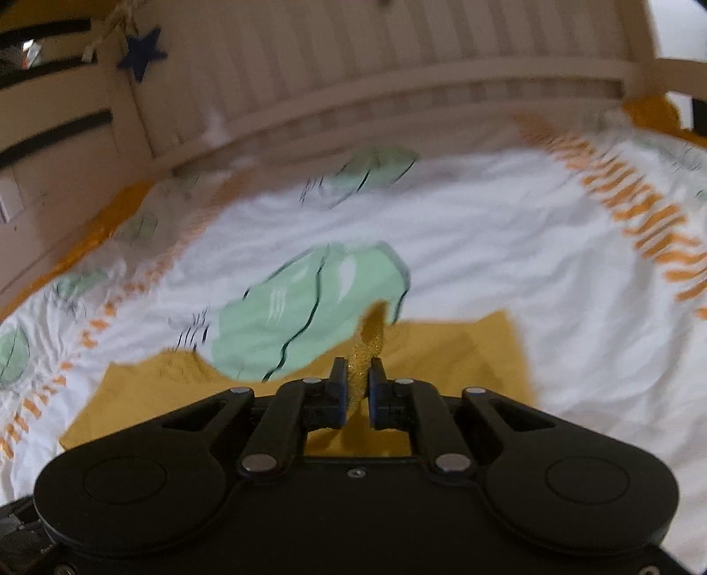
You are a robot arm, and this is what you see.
How far off is the spot at pixel (116,417) from whoever took this picture? 24.0 cm
Does the spot at pixel (88,188) lie beyond 40 cm of the camera? Return a boolean. true
Checking: how far is the spot at pixel (382,265) from my camera right now? 33.7 cm
How far does the camera sit from the spot at pixel (551,341)? 20.0 cm
